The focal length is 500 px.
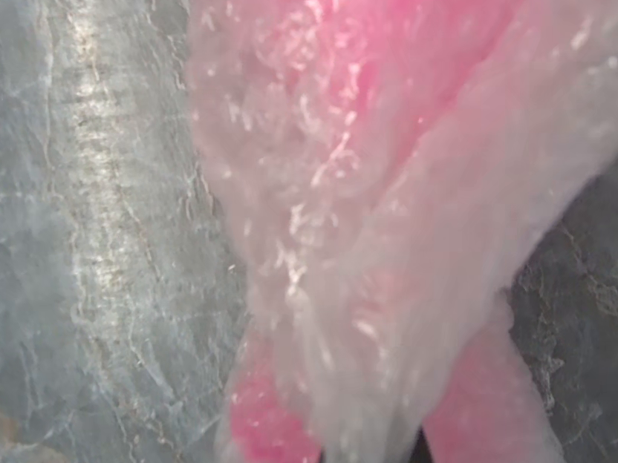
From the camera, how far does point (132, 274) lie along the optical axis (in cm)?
17.2

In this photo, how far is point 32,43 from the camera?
0.500 feet

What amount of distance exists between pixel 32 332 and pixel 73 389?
0.85 inches

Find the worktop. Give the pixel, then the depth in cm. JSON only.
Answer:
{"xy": [82, 75], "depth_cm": 15.5}

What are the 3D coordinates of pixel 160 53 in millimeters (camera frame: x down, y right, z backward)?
(-52, -45, -154)

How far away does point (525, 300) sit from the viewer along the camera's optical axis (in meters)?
0.180

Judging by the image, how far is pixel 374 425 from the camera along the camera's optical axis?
84mm

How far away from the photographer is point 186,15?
0.495ft

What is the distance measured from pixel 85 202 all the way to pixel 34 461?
0.266 ft

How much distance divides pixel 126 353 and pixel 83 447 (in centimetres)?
3.2

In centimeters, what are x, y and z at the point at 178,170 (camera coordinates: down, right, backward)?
(-1.9, -4.0, -16.3)

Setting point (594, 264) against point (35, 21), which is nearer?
point (35, 21)

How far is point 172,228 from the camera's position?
0.168 m

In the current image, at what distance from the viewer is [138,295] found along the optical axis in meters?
0.173

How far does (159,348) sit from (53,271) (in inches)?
1.57

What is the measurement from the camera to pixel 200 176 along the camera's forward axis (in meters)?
0.164
